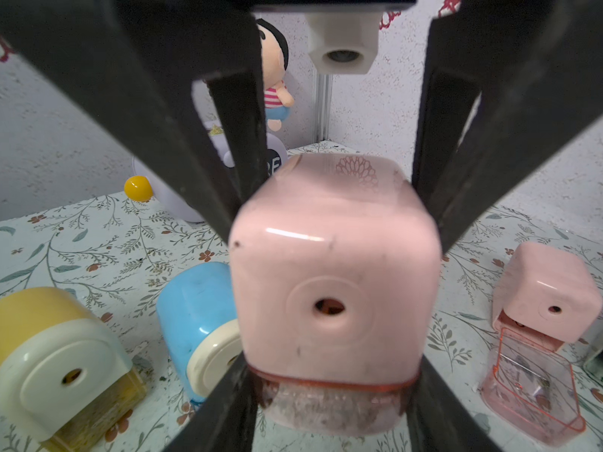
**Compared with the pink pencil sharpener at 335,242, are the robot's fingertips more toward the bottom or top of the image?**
The robot's fingertips are closer to the bottom edge than the pink pencil sharpener at 335,242.

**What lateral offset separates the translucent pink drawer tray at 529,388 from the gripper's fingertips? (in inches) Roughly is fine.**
7 in to the right, more or less.

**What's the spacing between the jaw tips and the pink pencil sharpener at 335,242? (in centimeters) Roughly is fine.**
About 6 cm straight-line.

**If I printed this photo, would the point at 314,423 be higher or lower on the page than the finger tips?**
The point at 314,423 is lower in the photo.

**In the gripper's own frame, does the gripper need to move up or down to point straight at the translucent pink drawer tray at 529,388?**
Go down.

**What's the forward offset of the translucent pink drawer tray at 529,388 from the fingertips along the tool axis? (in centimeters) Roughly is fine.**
7 cm from the fingertips.

